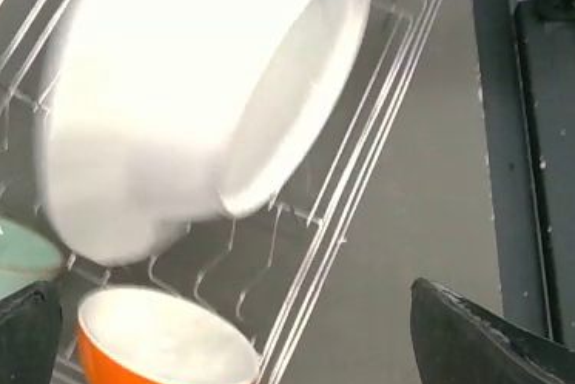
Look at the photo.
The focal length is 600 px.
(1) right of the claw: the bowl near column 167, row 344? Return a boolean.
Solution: False
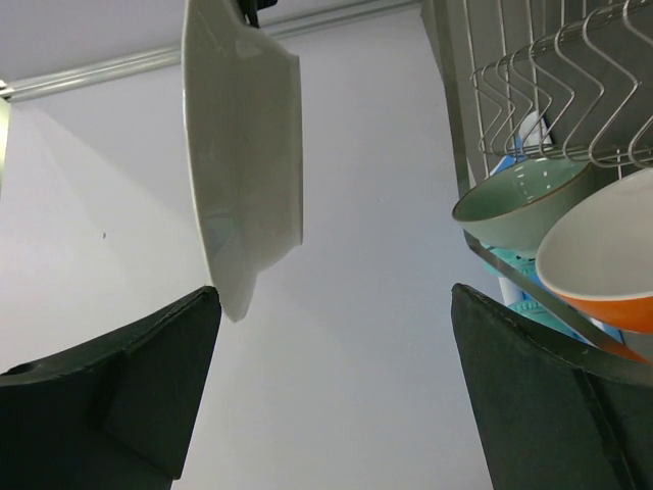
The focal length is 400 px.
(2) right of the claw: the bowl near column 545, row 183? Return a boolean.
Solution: True
